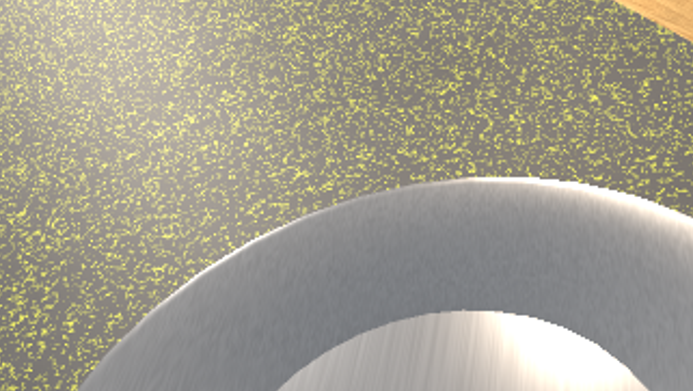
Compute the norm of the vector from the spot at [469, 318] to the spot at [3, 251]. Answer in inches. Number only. 7.5
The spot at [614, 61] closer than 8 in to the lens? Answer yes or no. no
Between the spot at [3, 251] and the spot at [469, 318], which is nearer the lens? spot at [469, 318]
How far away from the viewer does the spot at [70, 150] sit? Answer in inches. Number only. 15.1
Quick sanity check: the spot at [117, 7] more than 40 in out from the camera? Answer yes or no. no
